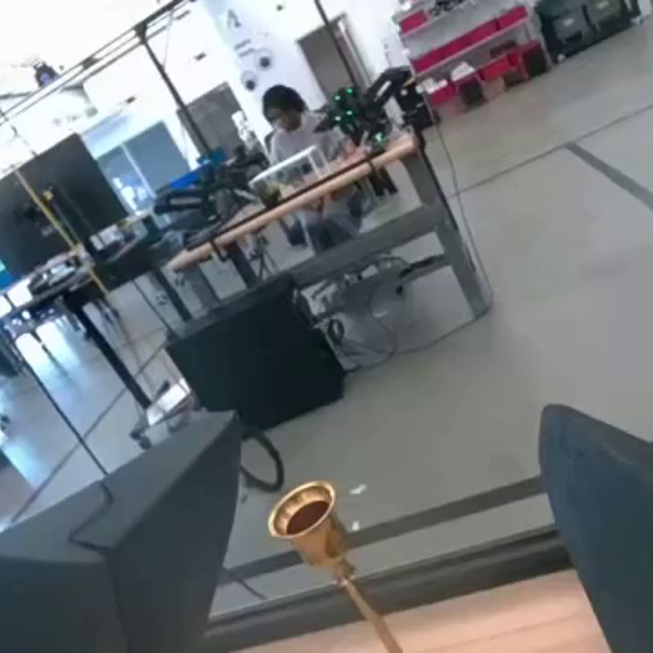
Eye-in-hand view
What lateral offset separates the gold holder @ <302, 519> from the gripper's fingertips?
3 cm to the left.
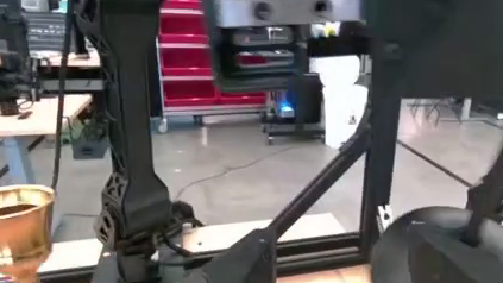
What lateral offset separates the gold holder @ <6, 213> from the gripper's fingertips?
14 cm to the left.
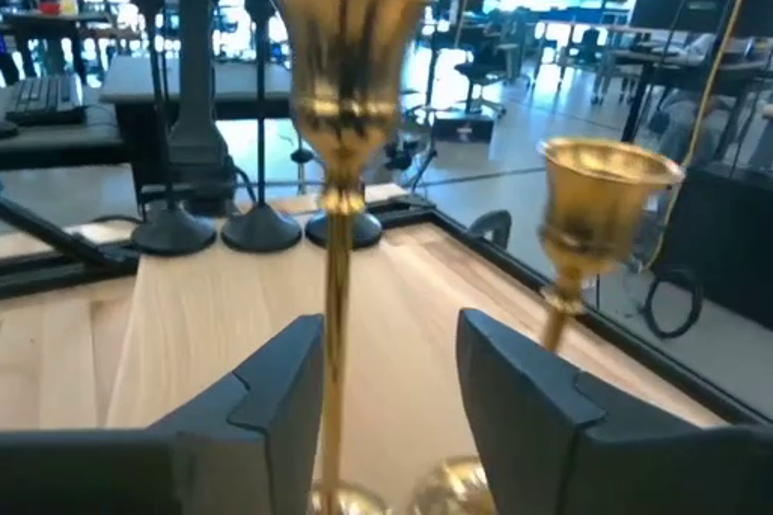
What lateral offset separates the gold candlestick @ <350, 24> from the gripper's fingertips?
1 cm to the left.
